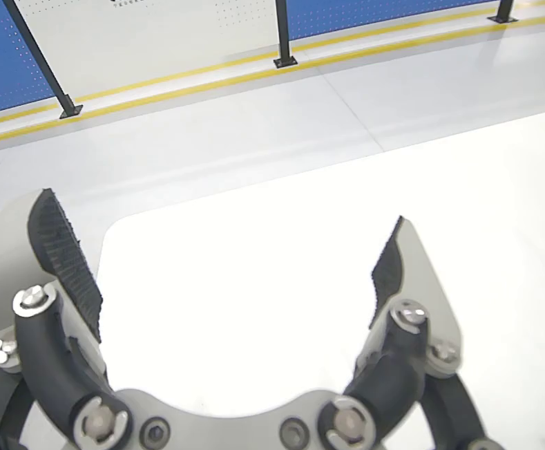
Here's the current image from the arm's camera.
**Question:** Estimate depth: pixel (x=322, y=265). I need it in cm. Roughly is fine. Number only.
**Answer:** 33

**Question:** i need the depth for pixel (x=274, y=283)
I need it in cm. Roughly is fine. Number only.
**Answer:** 32

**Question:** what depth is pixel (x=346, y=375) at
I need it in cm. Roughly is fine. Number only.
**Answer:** 26

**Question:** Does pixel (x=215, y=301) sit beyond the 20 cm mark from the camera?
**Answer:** Yes.

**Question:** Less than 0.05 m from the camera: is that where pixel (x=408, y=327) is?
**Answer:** No.

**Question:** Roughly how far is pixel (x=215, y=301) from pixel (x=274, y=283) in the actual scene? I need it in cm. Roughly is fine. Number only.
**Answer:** 6

